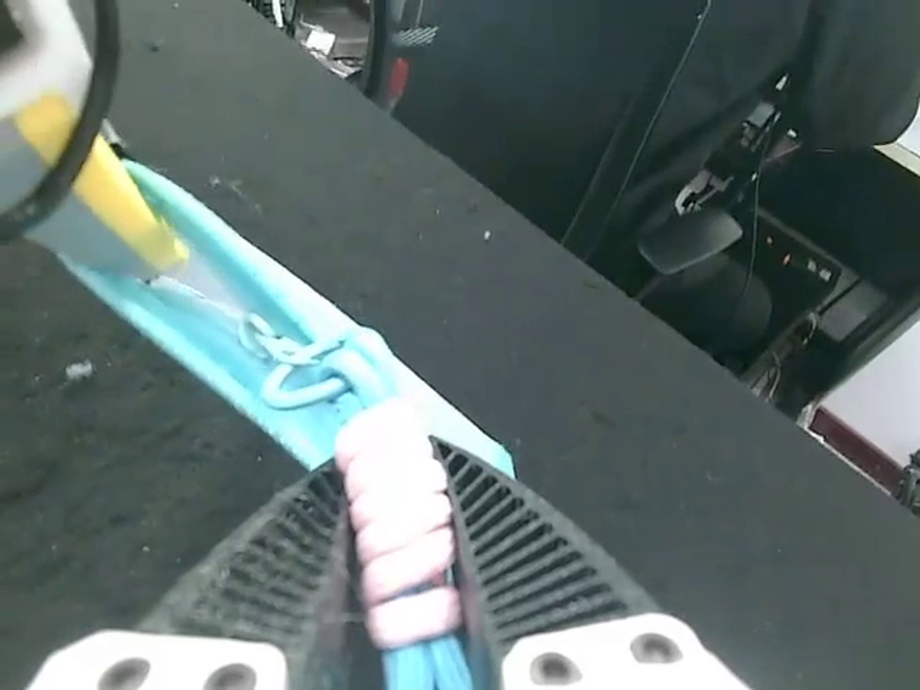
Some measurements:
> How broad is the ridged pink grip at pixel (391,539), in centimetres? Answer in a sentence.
From the image, the width of the ridged pink grip at pixel (391,539) is estimated at 1.7 centimetres.
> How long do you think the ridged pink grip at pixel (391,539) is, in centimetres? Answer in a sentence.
The longest side of the ridged pink grip at pixel (391,539) is approximately 4.0 centimetres.
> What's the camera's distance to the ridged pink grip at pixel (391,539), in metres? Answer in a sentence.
Seen from the camera, the ridged pink grip at pixel (391,539) lies at a depth of 0.109 metres.
